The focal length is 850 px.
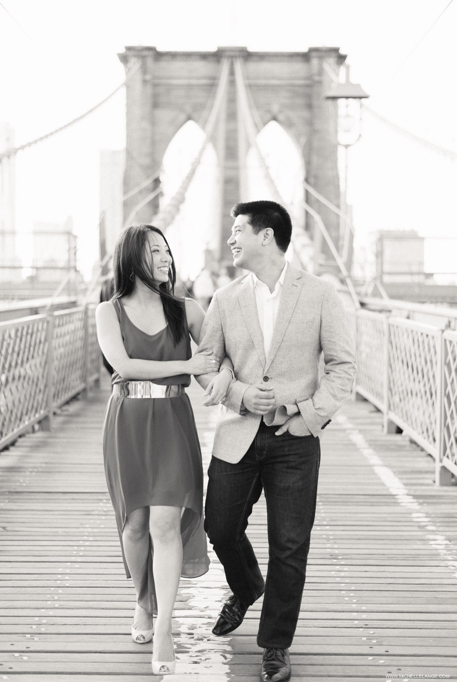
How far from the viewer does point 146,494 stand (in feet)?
6.90

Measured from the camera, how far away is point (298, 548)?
207 centimetres

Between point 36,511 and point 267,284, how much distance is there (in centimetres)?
187

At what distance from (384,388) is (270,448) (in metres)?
3.57

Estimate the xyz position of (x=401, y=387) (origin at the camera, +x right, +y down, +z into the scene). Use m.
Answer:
(1.05, 0.28, 5.18)

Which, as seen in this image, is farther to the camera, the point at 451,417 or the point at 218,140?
the point at 218,140

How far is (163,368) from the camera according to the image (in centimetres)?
214

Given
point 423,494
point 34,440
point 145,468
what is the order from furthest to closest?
point 34,440
point 423,494
point 145,468

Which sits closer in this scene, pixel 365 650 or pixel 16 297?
pixel 365 650

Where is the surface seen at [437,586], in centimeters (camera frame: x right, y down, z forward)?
(66, 78, 268)

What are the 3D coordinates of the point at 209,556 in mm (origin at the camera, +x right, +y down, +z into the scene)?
(-69, 784, 3100)

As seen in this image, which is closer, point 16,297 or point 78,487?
point 78,487

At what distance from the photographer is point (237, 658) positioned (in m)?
2.18

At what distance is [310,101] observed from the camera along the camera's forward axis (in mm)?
23422

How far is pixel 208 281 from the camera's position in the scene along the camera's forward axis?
50.8 feet

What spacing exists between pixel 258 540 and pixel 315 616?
2.47 feet

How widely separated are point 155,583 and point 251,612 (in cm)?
49

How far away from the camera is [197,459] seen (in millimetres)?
2189

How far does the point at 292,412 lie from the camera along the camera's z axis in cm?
204

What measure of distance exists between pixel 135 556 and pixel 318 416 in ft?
2.02

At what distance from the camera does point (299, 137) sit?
23.5 meters

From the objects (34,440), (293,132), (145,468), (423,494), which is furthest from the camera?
(293,132)

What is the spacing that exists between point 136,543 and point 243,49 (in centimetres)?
2312
